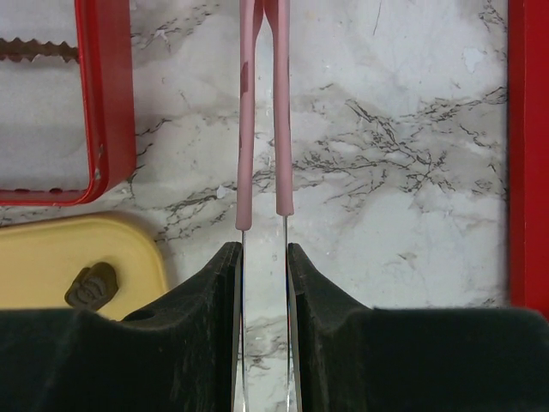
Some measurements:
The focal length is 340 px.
To sit at the horizontal centre of the frame, the red box near (101, 19) should move right.
the depth move for the red box near (101, 19) to reach the yellow tray near (45, 253), relative to the camera, is farther
To line up with the yellow tray near (45, 253), the gripper should sidestep left.
The answer for where the yellow tray near (45, 253) is vertically in the image relative to the red box near (101, 19) is down.
